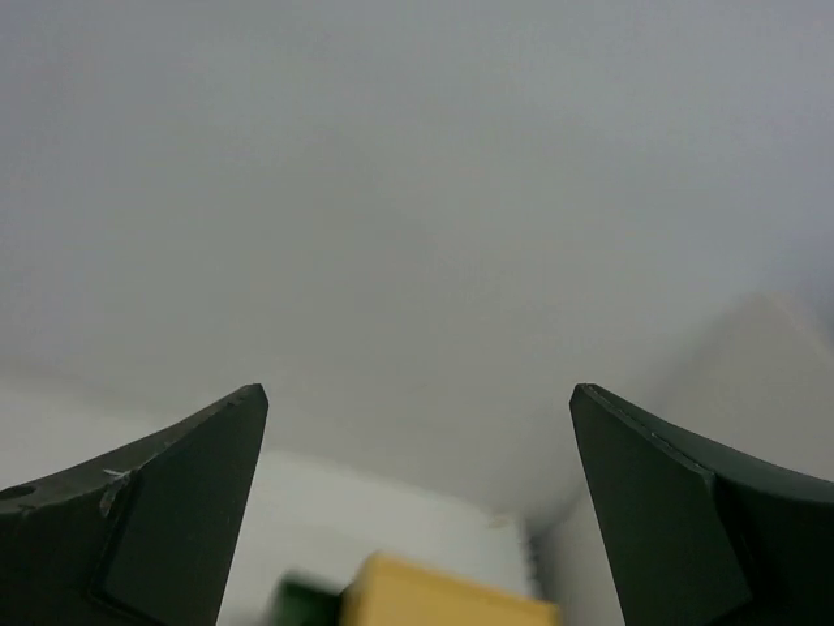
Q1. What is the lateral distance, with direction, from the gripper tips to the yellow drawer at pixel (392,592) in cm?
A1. left: 2.7 centimeters

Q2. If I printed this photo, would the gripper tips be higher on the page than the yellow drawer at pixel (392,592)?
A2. yes

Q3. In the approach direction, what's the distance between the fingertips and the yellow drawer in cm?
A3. 4.6 centimeters

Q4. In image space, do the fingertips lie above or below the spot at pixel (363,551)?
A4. above

